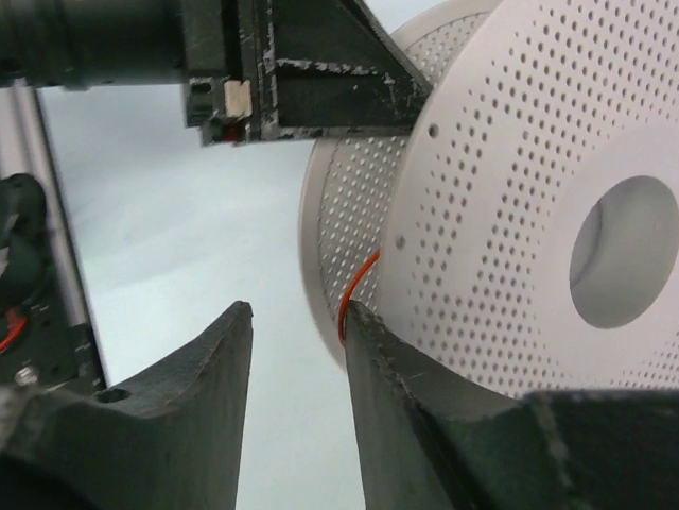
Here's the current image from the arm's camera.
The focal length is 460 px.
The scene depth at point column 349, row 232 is 18.7 centimetres.
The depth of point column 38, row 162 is 41.3 centimetres.
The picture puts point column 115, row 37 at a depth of 13.1 centimetres.
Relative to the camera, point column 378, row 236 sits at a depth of 19.2 centimetres.
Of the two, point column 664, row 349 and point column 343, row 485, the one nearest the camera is point column 664, row 349.
